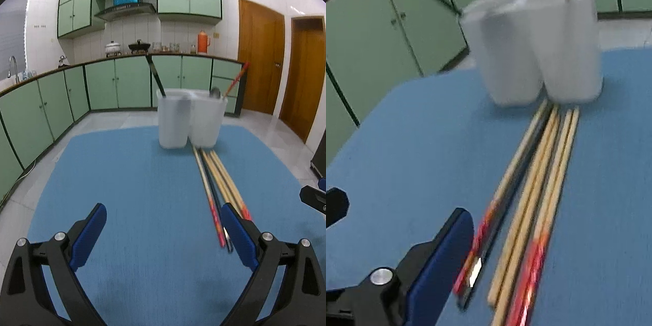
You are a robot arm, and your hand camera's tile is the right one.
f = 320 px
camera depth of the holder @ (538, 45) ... 0.311 meters
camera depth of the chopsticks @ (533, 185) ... 0.269 meters
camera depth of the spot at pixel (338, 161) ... 0.456 meters
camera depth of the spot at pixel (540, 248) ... 0.220 meters
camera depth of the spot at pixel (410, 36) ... 1.642 meters
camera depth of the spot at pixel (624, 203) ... 0.223 meters
